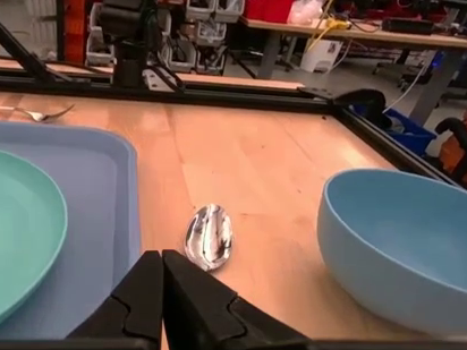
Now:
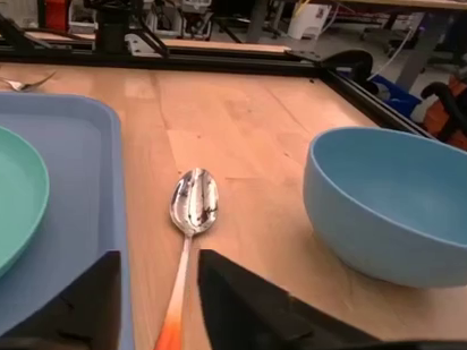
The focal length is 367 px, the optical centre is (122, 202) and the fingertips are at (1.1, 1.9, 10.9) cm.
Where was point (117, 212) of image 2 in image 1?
[133, 247]
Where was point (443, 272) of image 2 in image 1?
[449, 317]
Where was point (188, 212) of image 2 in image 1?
[203, 248]
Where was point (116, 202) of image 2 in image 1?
[132, 237]
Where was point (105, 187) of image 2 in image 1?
[121, 220]
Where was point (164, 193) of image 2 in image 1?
[179, 228]
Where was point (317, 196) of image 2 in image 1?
[328, 234]
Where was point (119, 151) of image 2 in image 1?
[135, 184]
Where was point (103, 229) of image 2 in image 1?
[119, 263]
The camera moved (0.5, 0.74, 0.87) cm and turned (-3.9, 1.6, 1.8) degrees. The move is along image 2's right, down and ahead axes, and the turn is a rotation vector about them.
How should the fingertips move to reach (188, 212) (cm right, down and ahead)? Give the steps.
In image 1: (203, 248)
Lens distortion: small
Corrected for the turn = (203, 248) rotated by (3.9, -1.6, -1.8) degrees = (193, 220)
Parallax in y = 220 − 212 = 8 px, too small to triangulate
Depth by eye ≈ 30.4 cm
Right of the camera = (x − centre x) × depth / focal length = (188 − 122) × 30.4 / 367 = 5.5 cm
Down from the camera = (y − centre y) × depth / focal length = (212 − 202) × 30.4 / 367 = 0.8 cm
From the fingertips = (right, down, depth) − fingertips = (5.5, 0.8, 30.4) − (1.1, 1.9, 10.9) = (4.4, -1.1, 19.5) cm
Between the fingers? no
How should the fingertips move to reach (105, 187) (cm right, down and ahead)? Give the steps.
In image 1: (121, 220)
Lens distortion: small
Corrected for the turn = (121, 220) rotated by (3.9, -1.6, -1.8) degrees = (111, 195)
Parallax in y = 195 − 187 = 8 px, too small to triangulate
Depth by eye ≈ 33.0 cm
Right of the camera = (x − centre x) × depth / focal length = (105 − 122) × 33.0 / 367 = -1.5 cm
Down from the camera = (y − centre y) × depth / focal length = (187 − 202) × 33.0 / 367 = -1.3 cm
From the fingertips = (right, down, depth) − fingertips = (-1.5, -1.3, 33.0) − (1.1, 1.9, 10.9) = (-2.6, -3.2, 22.1) cm
Between the fingers? no
